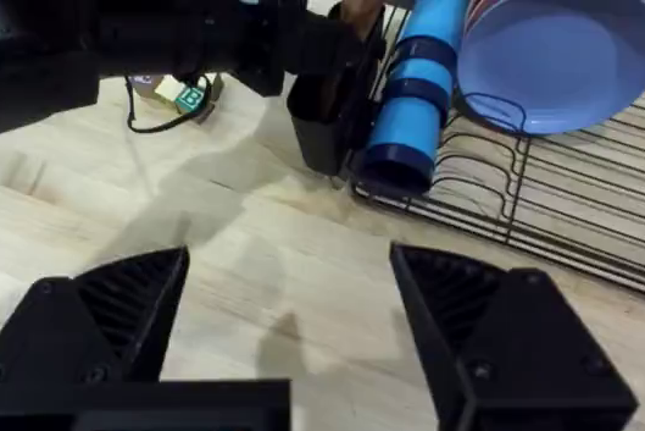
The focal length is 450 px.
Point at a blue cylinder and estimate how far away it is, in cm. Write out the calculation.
Position in the image: (401, 159)
Endpoints: (387, 85), (449, 99)
Size in the image = sqrt((449 - 387)**2 + (99 - 85)**2) = 64 px
Actual size ~ 6.5 cm
Distance = focal length * actual size / size in the image = 450 * 6.5 / 64 = 45.7 cm
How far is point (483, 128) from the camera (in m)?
0.537
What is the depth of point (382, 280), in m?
0.485
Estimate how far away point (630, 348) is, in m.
0.455
